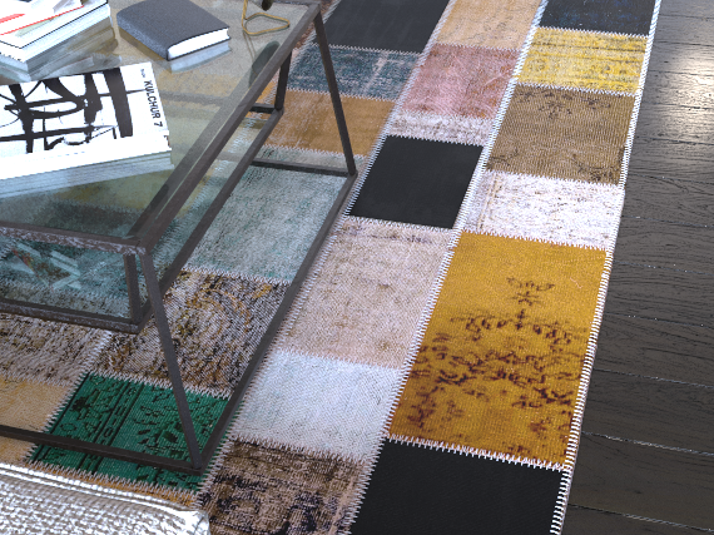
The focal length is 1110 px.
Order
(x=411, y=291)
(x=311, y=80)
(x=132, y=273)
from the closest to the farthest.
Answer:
(x=132, y=273)
(x=411, y=291)
(x=311, y=80)

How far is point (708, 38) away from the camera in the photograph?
2.75m

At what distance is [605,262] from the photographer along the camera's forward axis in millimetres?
2046

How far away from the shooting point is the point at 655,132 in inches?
95.2

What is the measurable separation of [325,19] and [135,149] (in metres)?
1.37

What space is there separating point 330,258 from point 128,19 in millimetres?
554

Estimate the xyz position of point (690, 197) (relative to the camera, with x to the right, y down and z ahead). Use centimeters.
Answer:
(66, -14, 222)

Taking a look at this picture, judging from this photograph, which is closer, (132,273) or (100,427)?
(132,273)

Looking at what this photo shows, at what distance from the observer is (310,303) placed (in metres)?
1.98

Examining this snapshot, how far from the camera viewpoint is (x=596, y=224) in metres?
2.14

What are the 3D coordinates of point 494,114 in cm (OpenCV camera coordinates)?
(30, -33, 248)

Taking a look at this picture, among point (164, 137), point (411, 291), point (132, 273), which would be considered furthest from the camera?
point (411, 291)

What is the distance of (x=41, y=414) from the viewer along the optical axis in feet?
5.85

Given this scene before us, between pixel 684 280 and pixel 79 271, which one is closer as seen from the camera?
pixel 79 271

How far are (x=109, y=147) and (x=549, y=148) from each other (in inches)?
42.0

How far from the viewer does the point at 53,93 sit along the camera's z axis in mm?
1733

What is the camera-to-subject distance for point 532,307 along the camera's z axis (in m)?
1.95

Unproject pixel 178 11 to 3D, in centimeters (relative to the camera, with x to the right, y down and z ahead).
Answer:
(-31, -44, 196)

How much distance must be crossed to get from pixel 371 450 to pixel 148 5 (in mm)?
881

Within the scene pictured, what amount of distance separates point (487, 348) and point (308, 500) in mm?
437

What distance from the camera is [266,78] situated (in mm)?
1807

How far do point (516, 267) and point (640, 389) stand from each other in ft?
1.18

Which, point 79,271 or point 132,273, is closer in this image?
point 132,273
